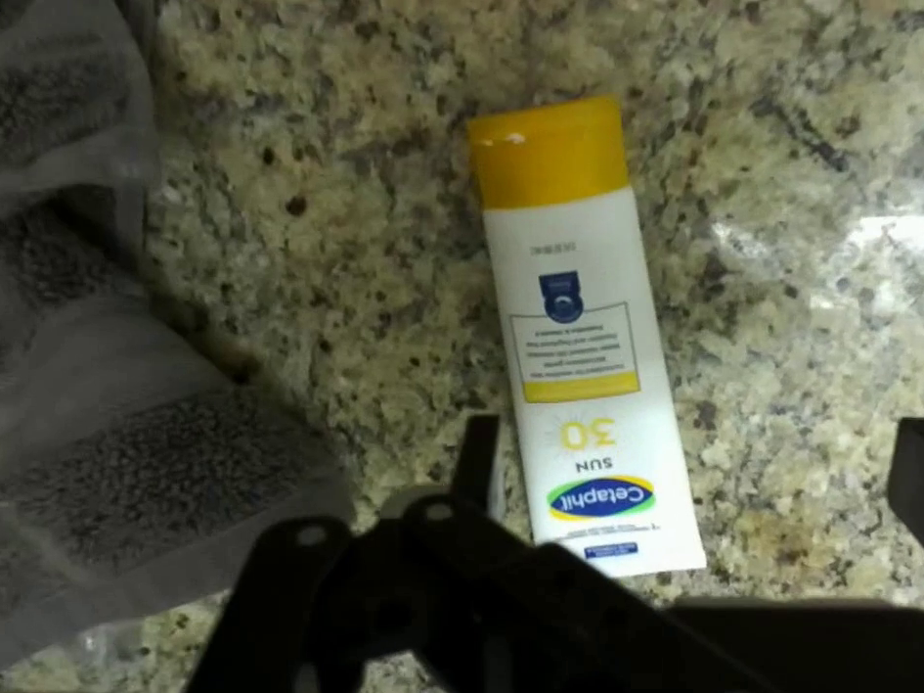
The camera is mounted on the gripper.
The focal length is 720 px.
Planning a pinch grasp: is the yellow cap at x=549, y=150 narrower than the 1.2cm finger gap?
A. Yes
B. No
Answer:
B. No
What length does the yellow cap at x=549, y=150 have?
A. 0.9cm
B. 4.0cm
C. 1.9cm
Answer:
B. 4.0cm
